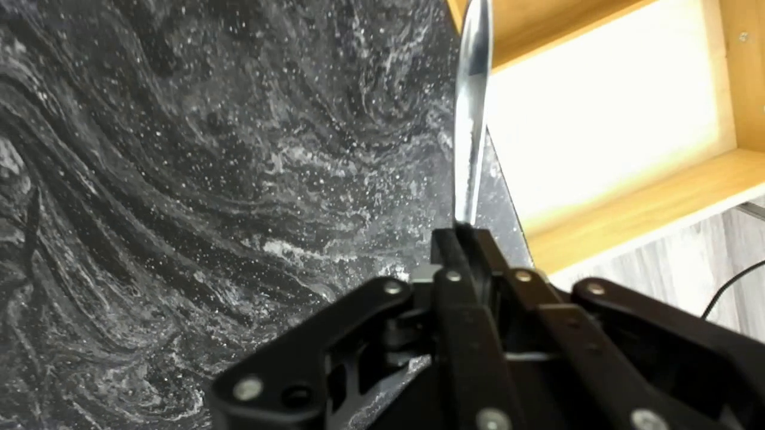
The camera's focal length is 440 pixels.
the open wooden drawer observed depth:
47.6 cm
